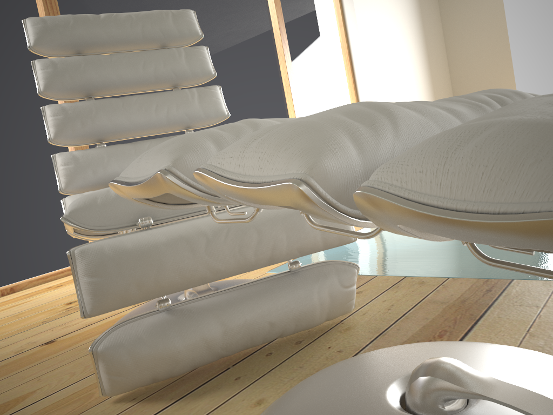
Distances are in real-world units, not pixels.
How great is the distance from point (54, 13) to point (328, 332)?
2.28 m

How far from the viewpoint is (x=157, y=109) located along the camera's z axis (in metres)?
1.50

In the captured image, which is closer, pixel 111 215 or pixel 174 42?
pixel 111 215

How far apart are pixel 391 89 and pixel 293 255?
167 inches

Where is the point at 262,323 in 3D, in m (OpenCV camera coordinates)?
(-0.03, 0.26, 0.94)

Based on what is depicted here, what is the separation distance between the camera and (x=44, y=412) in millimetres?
900

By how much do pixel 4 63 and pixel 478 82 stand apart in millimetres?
5267

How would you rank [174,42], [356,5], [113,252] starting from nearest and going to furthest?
[113,252], [174,42], [356,5]

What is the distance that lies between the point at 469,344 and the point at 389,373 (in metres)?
0.16

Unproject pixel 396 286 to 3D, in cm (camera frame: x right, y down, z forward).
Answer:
(31, 24, 126)

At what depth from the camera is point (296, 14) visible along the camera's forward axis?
405 cm

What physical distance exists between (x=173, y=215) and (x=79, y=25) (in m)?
0.92

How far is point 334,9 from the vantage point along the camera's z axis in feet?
14.7

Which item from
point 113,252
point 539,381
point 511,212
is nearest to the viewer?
point 511,212

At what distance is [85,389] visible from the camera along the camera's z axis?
969mm

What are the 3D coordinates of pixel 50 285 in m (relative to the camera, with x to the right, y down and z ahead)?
(-1.06, 0.43, 2.24)

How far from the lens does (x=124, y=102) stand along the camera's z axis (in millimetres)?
1476

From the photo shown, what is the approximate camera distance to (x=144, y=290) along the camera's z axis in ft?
2.73

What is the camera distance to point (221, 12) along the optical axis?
3399mm

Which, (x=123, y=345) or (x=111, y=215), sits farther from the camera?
(x=111, y=215)

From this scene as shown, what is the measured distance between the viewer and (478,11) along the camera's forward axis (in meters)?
5.74

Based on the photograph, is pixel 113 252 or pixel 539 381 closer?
pixel 539 381

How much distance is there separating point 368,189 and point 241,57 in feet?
11.2
